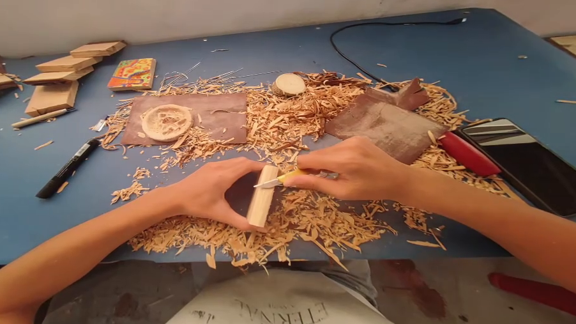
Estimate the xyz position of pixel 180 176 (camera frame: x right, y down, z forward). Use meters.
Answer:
(-0.168, 0.033, 0.296)

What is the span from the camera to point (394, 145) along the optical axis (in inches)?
14.01

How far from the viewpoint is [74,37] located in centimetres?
30.8

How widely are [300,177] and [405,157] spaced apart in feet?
0.642

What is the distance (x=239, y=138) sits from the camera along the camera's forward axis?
323 millimetres

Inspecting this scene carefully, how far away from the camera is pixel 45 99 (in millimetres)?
271

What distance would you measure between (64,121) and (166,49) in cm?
31.5

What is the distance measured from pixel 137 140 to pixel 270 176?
254mm

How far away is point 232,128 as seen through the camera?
0.325 metres

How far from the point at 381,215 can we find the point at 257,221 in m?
0.181

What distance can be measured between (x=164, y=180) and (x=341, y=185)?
247 millimetres

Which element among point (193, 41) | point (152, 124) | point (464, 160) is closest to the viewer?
point (152, 124)

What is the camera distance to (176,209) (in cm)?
23.7

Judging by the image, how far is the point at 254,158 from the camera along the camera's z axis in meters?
0.322

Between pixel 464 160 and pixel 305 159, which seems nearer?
pixel 305 159

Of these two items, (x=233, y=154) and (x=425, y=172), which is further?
(x=233, y=154)

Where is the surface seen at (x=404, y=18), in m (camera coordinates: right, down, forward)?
(0.262, -0.436, 0.485)

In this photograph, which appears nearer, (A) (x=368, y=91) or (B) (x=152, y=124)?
(B) (x=152, y=124)

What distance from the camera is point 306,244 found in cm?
29.4

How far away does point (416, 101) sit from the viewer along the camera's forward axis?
35.3cm

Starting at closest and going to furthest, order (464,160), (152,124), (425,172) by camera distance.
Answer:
(425,172), (152,124), (464,160)

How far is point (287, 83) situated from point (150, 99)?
26.8 cm

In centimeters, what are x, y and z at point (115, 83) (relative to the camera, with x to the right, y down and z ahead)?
(-34.5, -20.9, 31.0)
